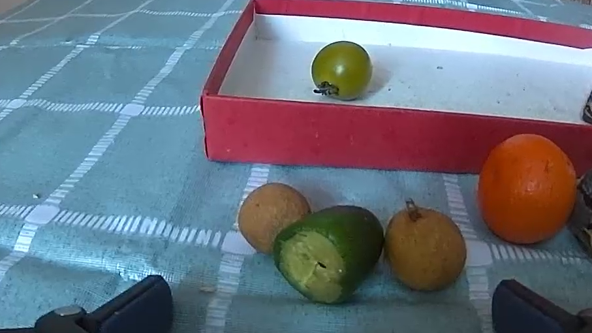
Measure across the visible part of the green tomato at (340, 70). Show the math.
Physical size: about 3.5 cm
Opposite edges: (311, 70), (372, 70)
Size in pixels = 372 - 311 = 61 px
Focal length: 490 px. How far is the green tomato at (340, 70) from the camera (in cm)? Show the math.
Distance from the camera = focal length * physical size / size in pixels = 490 * 3.5 / 61 = 28.1 cm
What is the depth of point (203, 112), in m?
0.207
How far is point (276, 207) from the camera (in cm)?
16.8
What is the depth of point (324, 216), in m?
0.153
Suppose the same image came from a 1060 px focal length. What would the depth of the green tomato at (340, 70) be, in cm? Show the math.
Distance from the camera = focal length * physical size / size in pixels = 1060 * 3.5 / 61 = 60.8 cm
